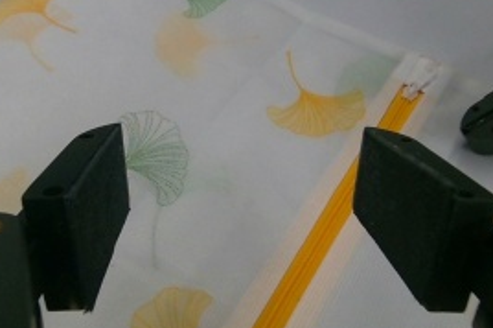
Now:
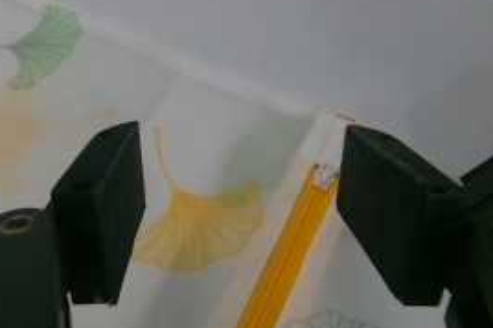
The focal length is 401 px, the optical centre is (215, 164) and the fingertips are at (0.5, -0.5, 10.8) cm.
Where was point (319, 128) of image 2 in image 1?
[406, 63]
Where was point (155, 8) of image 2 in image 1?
out of view
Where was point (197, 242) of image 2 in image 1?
[318, 121]
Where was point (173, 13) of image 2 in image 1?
out of view
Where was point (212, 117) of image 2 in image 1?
[327, 50]
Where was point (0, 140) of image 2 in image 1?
[180, 47]
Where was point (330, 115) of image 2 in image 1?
[415, 55]
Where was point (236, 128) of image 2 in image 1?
[345, 58]
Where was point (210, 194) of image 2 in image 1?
[327, 95]
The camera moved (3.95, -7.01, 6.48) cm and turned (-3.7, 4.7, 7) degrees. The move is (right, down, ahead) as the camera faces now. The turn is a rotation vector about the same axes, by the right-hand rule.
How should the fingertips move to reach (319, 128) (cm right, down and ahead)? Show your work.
Match in image 1: (406, 63)
Lens distortion: small
With the camera's turn undone = (406, 63) rotated by (3.7, -4.7, -7) degrees = (356, 19)
Shift in y = 19 - 128 = -109 px
Pixels from centre = 19 - 164 = -145 px
Depth = (focal length * move down - pixels from centre * move ahead) / shift = (401 * (-7.01) - (-145) * 6.48) / (-109) = (-2811.01 - (-939.6)) / (-109) = -1871.41 / (-109) = 17.2 cm
Right of the camera = (x - centre x) * depth / focal length = (319 - 215) * 17.2 / 401 = 4.5 cm
Down from the camera = (y - centre y) * depth / focal length = (128 - 164) * 17.2 / 401 = -1.5 cm
From the fingertips = (right, down, depth) - fingertips = (4.5, -1.5, 17.2) - (0.5, -0.5, 10.8) = (4.0, -1.0, 6.4) cm
Between the fingers? no
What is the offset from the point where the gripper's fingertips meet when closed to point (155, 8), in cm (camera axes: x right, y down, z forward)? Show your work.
Match in image 1: out of view, so can't triangulate
Depth ~ 20.8 cm
Right of the camera = (x - centre x) * depth / focal length = (155 - 215) * 20.8 / 401 = -3.1 cm
Down from the camera = (y - centre y) * depth / focal length = (8 - 164) * 20.8 / 401 = -8.1 cm
From the fingertips = (right, down, depth) - fingertips = (-3.1, -8.1, 20.8) - (0.5, -0.5, 10.8) = (-3.6, -7.6, 10.0) cm
Between the fingers? no
